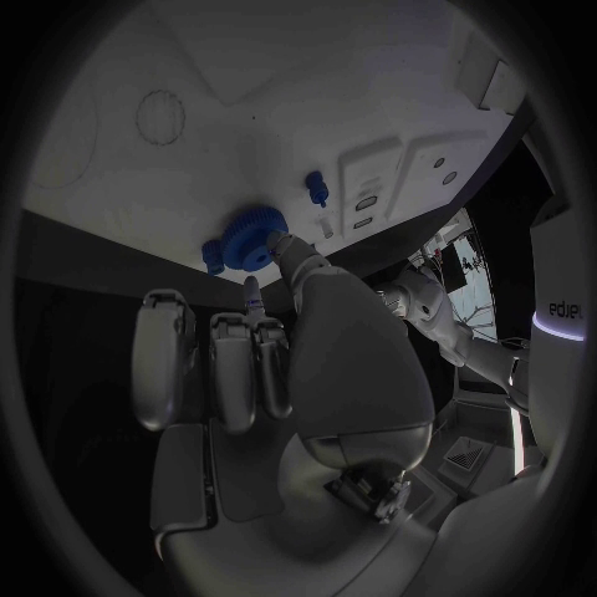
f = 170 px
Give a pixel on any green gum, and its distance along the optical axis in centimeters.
No green gum in view, so I can't say.
